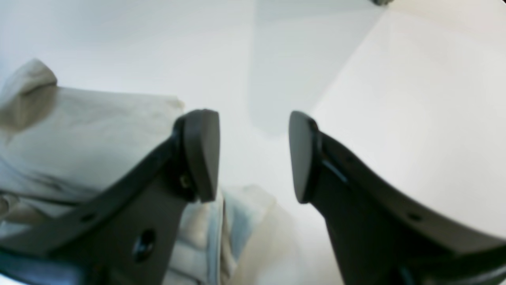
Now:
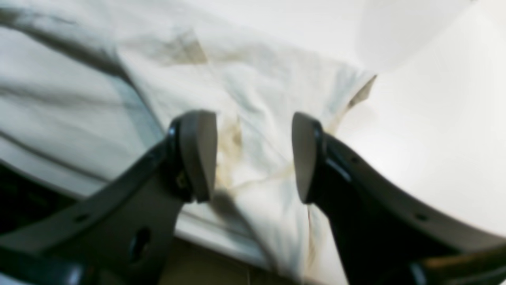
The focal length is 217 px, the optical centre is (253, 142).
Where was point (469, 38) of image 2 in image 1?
[375, 57]
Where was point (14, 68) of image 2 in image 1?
out of view
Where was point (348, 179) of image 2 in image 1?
on the gripper
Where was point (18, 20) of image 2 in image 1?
out of view
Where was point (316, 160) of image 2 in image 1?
on the gripper
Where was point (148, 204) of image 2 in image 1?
on the gripper
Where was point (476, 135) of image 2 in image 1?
[413, 167]
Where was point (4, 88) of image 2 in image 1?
out of view
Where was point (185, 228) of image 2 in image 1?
out of view
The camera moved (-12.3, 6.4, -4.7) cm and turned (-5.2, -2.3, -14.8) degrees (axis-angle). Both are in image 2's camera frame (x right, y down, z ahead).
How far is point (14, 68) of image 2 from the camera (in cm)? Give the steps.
Same point in image 1: out of view, so can't triangulate
Depth by eye ≈ 21.6 cm
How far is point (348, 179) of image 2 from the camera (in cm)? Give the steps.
Same point in image 1: it moves with the camera, so can't triangulate
Depth by eye ≈ 7.2 cm
